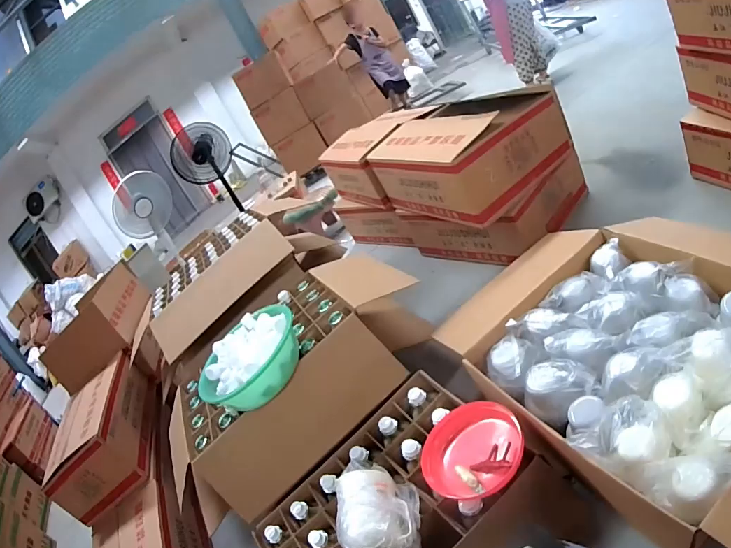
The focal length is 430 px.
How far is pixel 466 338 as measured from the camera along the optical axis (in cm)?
108.4

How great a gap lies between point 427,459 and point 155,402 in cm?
157.3

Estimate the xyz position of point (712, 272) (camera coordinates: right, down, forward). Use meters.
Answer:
(0.781, 0.008, 0.746)

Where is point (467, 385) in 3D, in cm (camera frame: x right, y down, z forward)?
(31.5, 36.3, 132.3)

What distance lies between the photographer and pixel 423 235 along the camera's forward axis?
6.592 ft

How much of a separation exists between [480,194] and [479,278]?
38.5 centimetres

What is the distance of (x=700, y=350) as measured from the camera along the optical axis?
0.623 m

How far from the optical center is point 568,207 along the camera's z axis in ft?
5.337

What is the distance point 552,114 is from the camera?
1.433 m

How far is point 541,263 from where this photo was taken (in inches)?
45.23

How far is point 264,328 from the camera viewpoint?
47.03 inches

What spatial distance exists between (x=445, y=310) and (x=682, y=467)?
1.097m

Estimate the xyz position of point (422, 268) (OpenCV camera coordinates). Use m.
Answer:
(0.253, -0.024, 1.899)

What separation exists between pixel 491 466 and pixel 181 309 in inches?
54.11

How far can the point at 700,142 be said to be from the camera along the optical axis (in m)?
1.223

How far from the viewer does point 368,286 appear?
1364 millimetres
